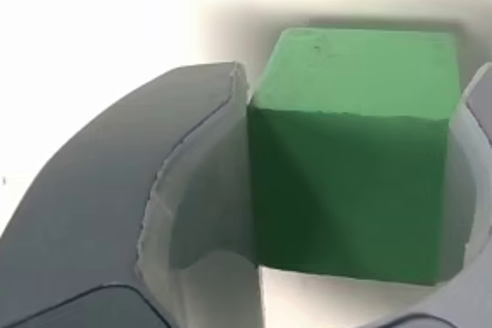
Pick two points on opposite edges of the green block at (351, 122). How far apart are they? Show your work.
Real span ~ 5.2 cm
Endpoints: (337, 274), (361, 30)
Span in the image = sqrt((361 - 337)**2 + (274 - 30)**2) = 245 px
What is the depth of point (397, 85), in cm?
12.6
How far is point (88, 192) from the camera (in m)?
0.092
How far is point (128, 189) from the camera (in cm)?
9.1
